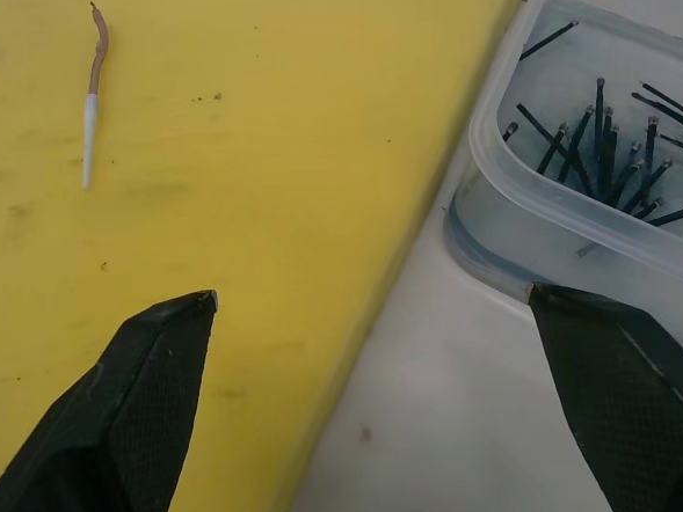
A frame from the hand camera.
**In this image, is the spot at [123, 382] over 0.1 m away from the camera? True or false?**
false

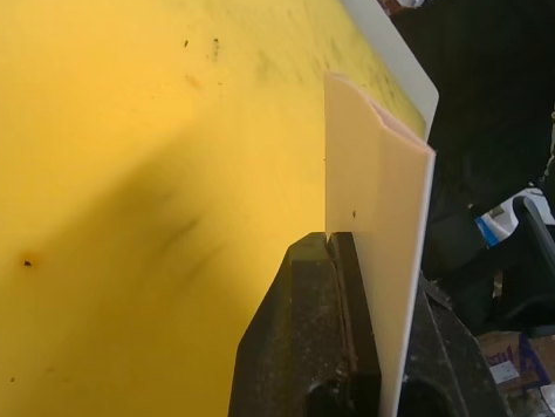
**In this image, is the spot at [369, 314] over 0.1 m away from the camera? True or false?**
false

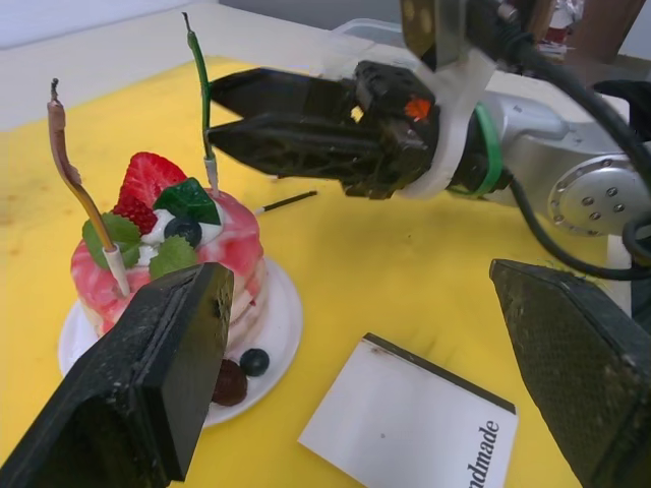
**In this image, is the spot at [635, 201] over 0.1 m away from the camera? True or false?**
true

